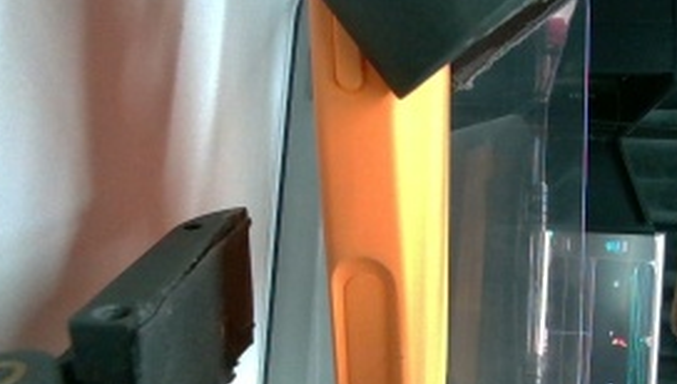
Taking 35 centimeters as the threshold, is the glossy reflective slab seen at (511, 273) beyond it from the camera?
No.
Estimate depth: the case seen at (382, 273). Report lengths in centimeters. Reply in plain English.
The distance from the camera to the case seen at (382, 273) is 5.9 centimeters.
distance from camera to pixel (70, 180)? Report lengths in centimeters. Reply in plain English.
Pixel (70, 180) lies at roughly 10.3 centimeters from the camera.
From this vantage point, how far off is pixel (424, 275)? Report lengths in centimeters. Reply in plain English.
The depth of pixel (424, 275) is 6.6 centimeters.
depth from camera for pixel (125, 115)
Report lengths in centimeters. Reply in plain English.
Pixel (125, 115) sits 11.6 centimeters from the camera.
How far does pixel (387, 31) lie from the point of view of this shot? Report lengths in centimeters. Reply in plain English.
Pixel (387, 31) sits 4.6 centimeters from the camera.
